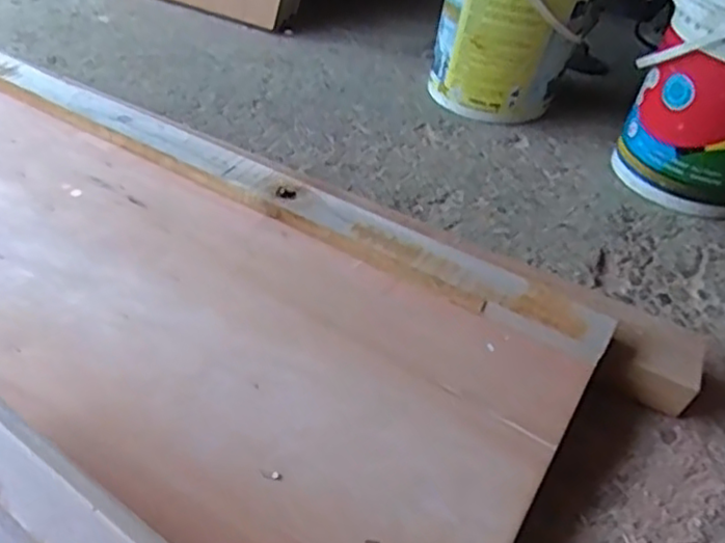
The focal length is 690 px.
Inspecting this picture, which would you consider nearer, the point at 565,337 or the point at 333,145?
the point at 565,337

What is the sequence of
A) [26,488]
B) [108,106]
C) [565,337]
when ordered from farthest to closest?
[108,106] → [565,337] → [26,488]

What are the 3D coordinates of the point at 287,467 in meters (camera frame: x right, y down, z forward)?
(-0.089, 0.227, 0.788)

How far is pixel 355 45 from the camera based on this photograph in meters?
1.803

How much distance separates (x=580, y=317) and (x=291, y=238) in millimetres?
420

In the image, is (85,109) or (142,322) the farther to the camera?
(85,109)

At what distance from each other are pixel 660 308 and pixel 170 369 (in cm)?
78.1

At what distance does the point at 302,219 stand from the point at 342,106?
53.4cm

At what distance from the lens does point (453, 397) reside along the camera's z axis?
2.979ft

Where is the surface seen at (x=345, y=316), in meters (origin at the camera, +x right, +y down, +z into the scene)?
(-0.028, 0.063, 0.971)

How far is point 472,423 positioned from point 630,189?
0.757 metres

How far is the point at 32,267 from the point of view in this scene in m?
0.931

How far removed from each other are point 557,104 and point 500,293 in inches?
32.15

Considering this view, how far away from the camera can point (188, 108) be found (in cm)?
146.2

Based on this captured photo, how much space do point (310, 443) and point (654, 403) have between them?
0.482 m

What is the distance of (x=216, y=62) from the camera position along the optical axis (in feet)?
5.228

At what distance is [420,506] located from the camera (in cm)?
77.7

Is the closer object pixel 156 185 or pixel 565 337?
pixel 565 337

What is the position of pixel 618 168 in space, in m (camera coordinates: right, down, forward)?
(0.488, -0.200, 1.495)

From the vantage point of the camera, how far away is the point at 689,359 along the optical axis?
1.015 m

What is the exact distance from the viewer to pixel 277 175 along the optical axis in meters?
1.139

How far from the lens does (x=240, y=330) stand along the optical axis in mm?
931

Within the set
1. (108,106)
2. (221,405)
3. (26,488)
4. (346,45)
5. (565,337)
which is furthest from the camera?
(346,45)
